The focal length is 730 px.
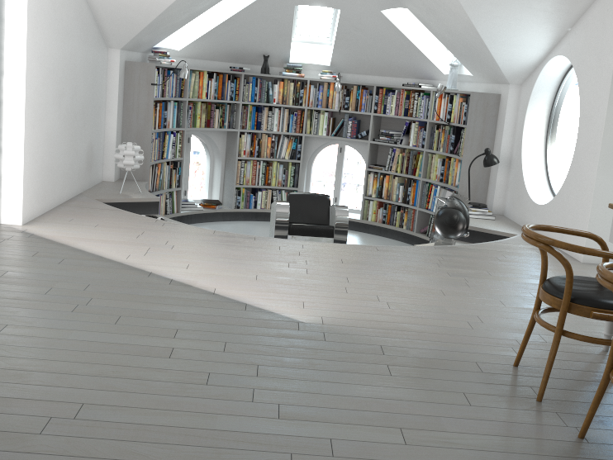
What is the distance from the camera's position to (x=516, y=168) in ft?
26.7

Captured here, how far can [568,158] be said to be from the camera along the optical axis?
20.8m

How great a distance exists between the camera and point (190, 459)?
2.50 metres

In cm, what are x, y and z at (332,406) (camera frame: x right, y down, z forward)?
(11, 72, 301)

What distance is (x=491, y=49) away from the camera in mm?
7389

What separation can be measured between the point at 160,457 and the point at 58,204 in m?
4.59

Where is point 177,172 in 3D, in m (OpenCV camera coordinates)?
(-1.66, -0.74, 9.36)

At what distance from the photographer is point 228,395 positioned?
3015 mm

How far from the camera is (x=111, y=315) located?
151 inches

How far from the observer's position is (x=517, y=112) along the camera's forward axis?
8239mm

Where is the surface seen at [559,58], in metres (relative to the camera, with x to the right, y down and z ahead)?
(2.51, -1.71, 7.29)

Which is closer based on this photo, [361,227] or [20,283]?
[20,283]

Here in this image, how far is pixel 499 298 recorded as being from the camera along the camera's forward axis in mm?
4894

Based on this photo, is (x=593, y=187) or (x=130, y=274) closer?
(x=130, y=274)

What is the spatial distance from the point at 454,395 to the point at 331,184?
3134 cm

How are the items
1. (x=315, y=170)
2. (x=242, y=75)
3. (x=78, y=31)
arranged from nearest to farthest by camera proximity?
(x=78, y=31), (x=242, y=75), (x=315, y=170)

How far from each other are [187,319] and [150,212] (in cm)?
376

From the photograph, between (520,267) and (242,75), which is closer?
(520,267)

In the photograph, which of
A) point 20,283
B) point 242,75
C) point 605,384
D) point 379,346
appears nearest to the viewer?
point 605,384

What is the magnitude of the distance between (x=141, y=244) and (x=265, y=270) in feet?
3.40

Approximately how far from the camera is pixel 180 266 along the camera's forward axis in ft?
16.2

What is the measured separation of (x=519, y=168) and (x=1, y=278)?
5661 mm

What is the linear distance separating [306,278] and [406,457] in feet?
7.71
